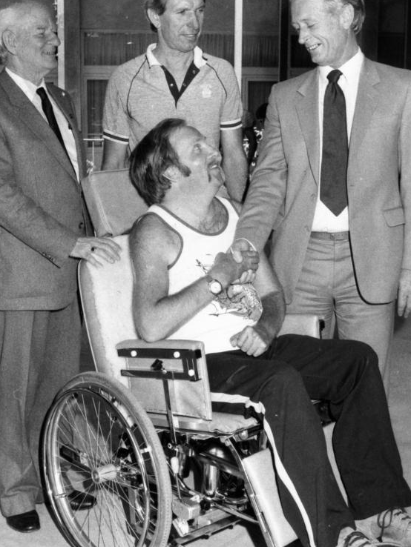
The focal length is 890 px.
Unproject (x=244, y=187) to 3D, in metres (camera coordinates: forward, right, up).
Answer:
(3.19, 0.14, 0.31)

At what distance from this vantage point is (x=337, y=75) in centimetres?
269

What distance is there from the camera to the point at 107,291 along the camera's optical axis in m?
2.50

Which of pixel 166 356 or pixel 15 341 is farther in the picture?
pixel 15 341

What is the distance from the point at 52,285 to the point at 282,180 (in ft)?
2.61

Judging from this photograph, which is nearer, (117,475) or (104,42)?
(117,475)

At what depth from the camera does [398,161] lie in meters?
2.69

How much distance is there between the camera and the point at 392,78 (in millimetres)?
2647

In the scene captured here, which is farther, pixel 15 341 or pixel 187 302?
pixel 15 341

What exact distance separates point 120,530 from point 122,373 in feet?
2.06

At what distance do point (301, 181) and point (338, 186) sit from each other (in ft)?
0.40

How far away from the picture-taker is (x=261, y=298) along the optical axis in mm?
2627

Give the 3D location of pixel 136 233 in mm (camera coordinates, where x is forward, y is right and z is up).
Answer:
(2478, -192, 112)

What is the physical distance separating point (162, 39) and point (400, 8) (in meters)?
9.76

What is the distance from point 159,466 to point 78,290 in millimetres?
893

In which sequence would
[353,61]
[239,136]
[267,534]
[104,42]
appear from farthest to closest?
1. [104,42]
2. [239,136]
3. [353,61]
4. [267,534]

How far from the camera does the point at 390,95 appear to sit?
2637 mm

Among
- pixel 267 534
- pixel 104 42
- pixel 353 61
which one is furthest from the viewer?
pixel 104 42

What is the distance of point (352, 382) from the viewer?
8.09 feet

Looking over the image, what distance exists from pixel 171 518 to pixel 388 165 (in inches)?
47.2

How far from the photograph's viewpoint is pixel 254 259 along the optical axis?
2530 millimetres

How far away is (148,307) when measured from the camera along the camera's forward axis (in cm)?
237

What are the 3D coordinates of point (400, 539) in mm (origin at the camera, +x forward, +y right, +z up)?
(2423, 530, -724)
